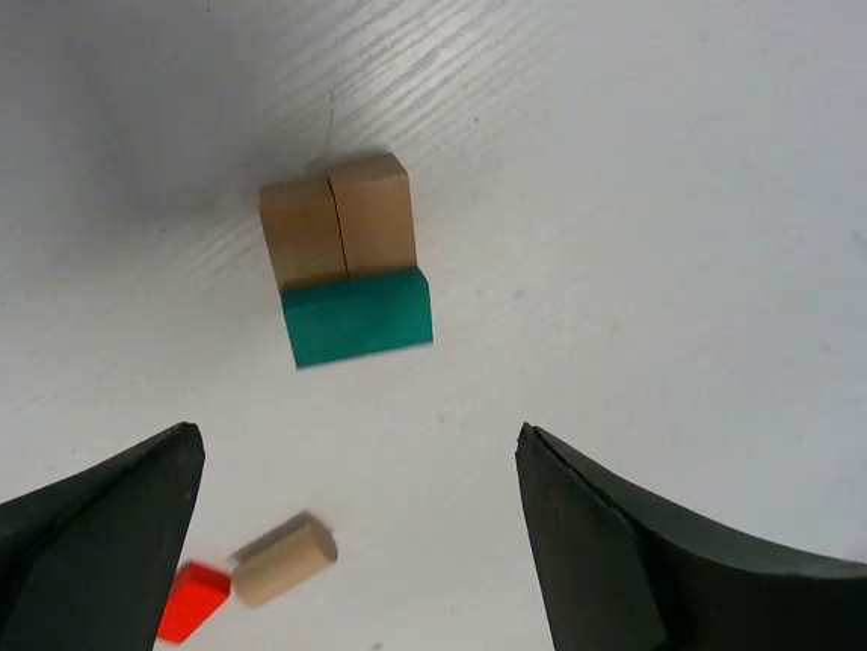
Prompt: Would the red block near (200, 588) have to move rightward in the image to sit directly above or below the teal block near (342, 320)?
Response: Yes

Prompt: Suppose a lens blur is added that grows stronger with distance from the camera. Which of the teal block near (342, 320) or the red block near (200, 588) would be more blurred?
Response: The red block

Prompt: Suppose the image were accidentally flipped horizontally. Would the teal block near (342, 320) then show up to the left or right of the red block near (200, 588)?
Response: Left

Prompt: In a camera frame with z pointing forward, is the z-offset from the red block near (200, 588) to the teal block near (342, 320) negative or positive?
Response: Negative

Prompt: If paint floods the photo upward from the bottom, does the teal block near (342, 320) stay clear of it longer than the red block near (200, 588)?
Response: Yes

